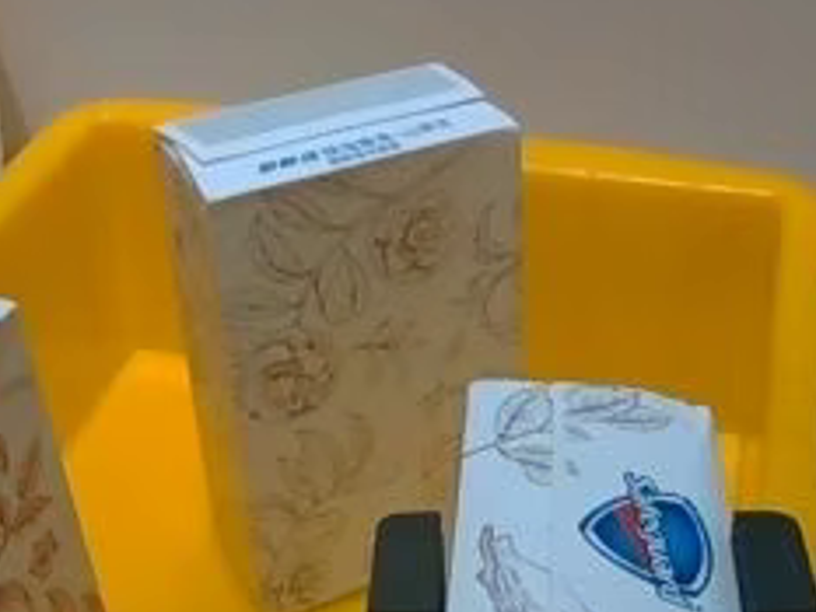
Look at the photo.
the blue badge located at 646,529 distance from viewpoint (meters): 0.162
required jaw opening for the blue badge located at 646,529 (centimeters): 1.5
